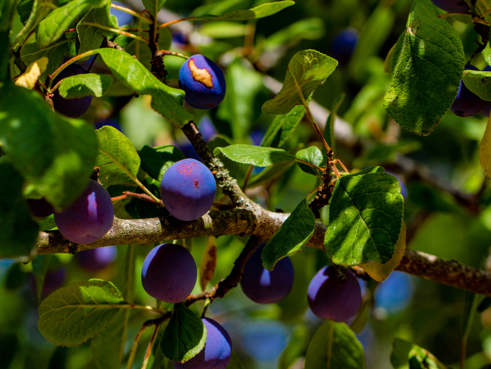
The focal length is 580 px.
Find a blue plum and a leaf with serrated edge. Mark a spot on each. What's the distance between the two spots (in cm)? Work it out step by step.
Blue plum: pixel (188, 189), depth: about 25.5 cm
Leaf with serrated edge: pixel (364, 218), depth: about 23.9 cm
Offset in the image plane: about 7.4 cm
Depth offset = 25.5 - 23.9 = 1.6 cm
Total distance = sqrt(offset in the image plane^2 + depth offset^2) = sqrt(7.4^2 + 1.6^2) = 7.6 cm
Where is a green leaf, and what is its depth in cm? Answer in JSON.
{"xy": [45, 145], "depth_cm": 18.2}
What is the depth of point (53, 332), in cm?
29.0
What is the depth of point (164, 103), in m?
0.228
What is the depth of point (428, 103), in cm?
24.6
